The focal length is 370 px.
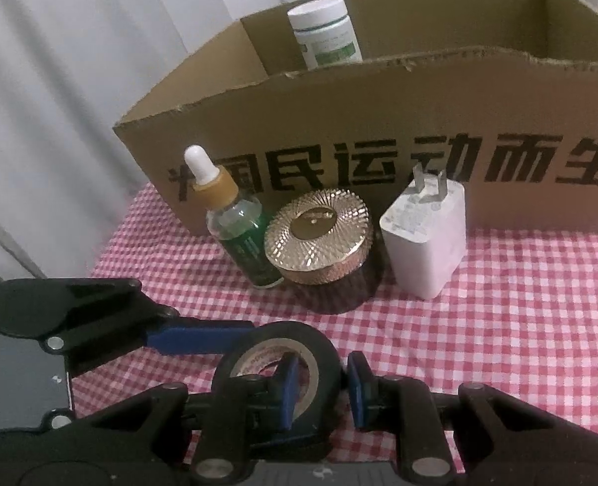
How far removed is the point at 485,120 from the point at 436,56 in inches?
1.44

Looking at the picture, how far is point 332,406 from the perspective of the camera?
0.130 m

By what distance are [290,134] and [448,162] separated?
7.9cm

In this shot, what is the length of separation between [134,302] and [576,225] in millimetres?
237

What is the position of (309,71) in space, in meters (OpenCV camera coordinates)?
(0.004, -0.075, 0.148)

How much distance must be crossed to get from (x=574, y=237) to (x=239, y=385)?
19.1 cm

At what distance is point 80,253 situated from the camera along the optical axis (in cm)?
106.9

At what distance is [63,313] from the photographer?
0.133 metres

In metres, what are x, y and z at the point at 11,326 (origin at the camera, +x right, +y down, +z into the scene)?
(-0.118, 0.031, 0.114)

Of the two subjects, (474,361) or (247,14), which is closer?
(474,361)

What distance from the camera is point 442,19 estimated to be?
272 mm

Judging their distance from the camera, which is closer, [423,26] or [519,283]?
[519,283]

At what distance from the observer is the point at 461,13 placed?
0.856 feet

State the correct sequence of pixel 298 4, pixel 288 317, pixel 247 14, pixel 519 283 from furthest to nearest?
1. pixel 247 14
2. pixel 298 4
3. pixel 288 317
4. pixel 519 283

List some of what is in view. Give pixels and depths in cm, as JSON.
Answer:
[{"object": "white bottle", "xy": [326, 34], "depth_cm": 27.5}, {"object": "grey curtain", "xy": [53, 58], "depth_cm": 86.1}, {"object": "cardboard box", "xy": [401, 133], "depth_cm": 16.1}, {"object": "white charger", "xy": [426, 242], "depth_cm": 14.8}, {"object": "black tape roll", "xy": [321, 356], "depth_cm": 14.3}, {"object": "dropper bottle", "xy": [239, 227], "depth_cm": 19.0}]

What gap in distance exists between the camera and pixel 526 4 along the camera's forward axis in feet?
0.745

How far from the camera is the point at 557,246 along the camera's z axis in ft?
0.549

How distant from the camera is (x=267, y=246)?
187 millimetres
